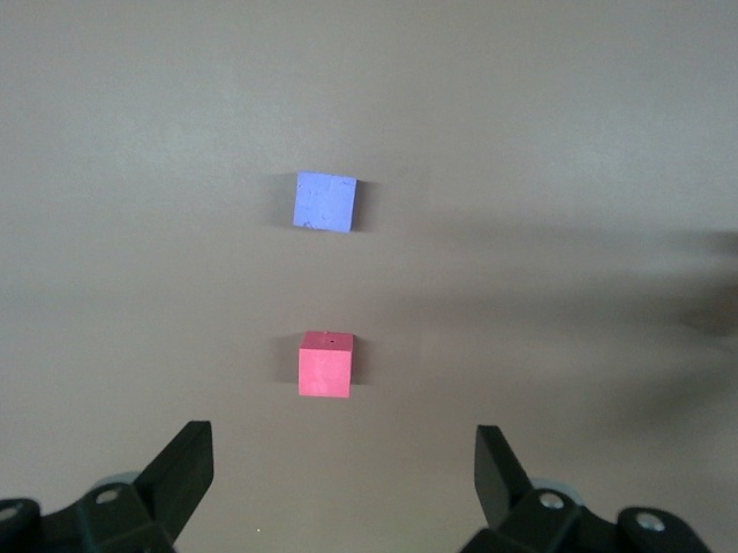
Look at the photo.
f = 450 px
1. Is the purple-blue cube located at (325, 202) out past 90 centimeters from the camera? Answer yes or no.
No
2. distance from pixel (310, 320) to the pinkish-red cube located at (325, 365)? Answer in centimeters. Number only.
7.2
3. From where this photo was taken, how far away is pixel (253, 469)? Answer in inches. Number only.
24.1
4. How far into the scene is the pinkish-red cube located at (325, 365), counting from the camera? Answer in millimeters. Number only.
519
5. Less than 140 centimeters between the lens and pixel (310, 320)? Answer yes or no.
Yes
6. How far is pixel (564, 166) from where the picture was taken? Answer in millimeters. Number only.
528
